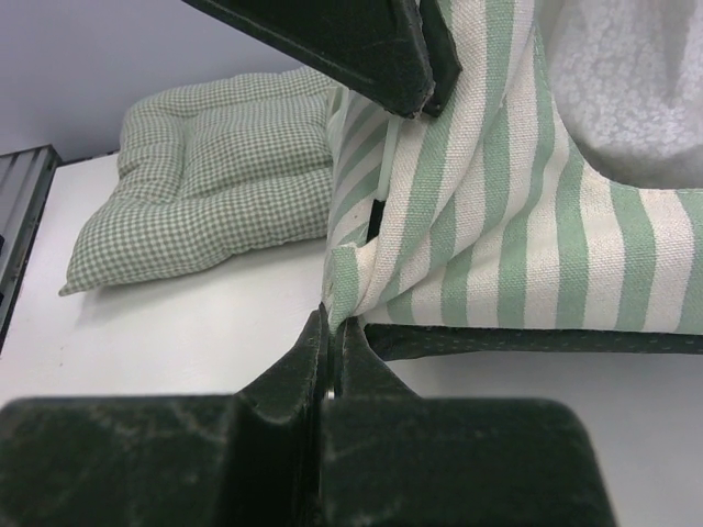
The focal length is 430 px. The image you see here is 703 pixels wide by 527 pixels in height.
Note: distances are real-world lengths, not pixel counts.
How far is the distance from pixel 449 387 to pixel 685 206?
207 mm

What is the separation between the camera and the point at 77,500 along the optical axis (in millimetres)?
30

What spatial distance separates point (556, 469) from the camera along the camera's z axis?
0.03 m

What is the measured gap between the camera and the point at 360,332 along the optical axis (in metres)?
0.13

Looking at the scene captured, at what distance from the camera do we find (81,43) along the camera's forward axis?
547 millimetres

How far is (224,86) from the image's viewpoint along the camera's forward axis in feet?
1.91

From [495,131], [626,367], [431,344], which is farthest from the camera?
[626,367]

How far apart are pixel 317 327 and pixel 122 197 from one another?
1.315 feet

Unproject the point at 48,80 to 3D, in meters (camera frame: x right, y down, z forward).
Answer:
(-0.406, -0.246, 0.565)

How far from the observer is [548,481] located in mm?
30

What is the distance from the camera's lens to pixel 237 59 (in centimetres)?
60.9

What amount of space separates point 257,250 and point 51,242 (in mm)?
248

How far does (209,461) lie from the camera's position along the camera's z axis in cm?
3.3

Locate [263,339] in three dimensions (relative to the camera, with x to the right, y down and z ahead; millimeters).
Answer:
(-77, 62, 362)

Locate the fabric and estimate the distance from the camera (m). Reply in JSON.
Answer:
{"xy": [346, 280], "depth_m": 0.129}

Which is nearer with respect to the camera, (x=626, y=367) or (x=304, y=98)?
(x=626, y=367)

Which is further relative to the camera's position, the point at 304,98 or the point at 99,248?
the point at 304,98

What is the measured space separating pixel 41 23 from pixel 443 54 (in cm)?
62.5
